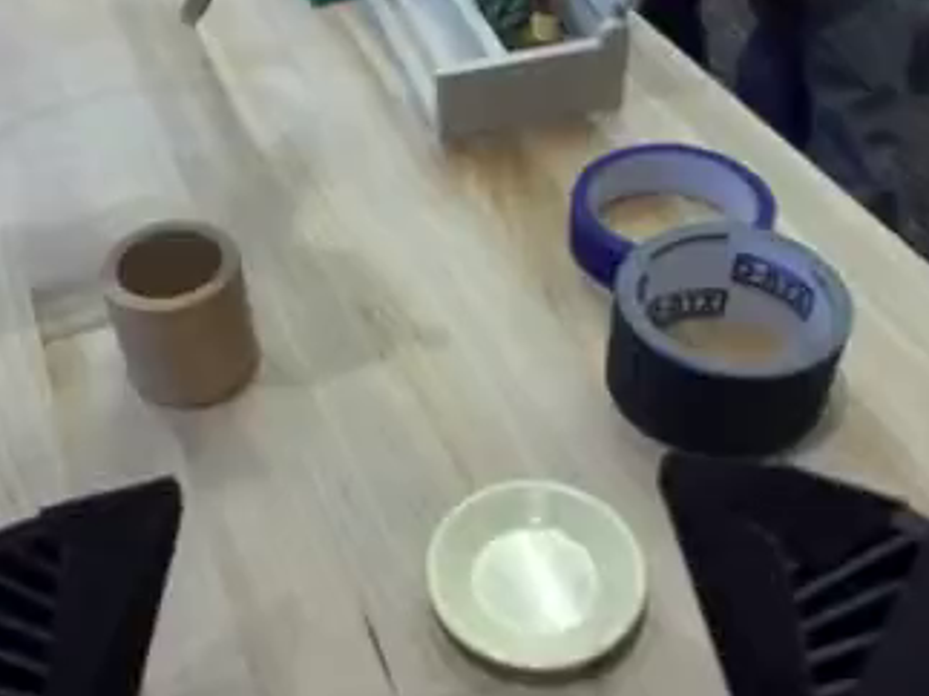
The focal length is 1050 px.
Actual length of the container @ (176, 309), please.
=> 7.9 centimetres
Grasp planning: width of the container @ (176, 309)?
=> 5.5 centimetres
